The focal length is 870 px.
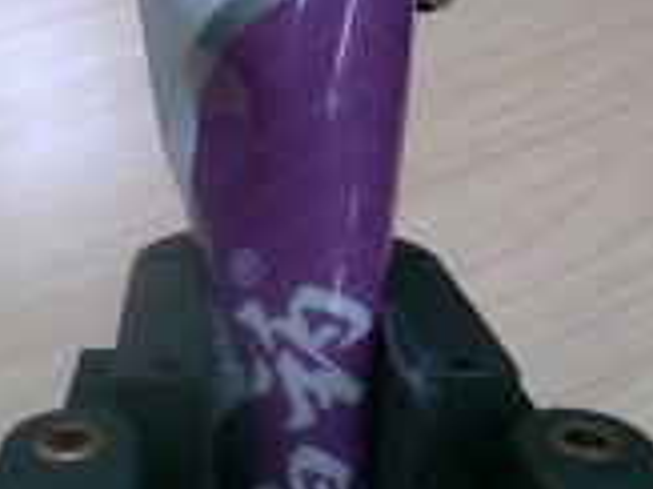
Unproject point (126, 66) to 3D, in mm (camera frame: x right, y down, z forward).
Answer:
(-77, -68, 325)

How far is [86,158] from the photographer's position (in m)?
0.285

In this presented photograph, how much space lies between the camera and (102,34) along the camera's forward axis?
1.102ft

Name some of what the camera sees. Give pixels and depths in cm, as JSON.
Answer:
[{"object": "purple toothpaste tube", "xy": [302, 130], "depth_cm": 8.8}]

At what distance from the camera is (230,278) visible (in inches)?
3.51

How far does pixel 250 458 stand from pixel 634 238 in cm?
24.1

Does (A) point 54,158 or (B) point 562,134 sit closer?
(A) point 54,158

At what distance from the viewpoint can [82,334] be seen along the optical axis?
9.30 inches

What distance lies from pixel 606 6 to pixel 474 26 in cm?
7.0

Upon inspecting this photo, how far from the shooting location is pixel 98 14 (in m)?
0.346

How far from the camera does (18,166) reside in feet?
0.911

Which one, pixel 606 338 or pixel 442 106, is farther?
pixel 442 106

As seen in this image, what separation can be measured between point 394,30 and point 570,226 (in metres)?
0.223

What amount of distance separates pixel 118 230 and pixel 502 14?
0.211m

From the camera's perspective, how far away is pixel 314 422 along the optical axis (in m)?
0.087

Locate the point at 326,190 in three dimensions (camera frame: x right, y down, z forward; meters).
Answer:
(0.000, -0.005, 0.088)

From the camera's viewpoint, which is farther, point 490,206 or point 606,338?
point 490,206

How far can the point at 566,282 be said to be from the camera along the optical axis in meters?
0.283
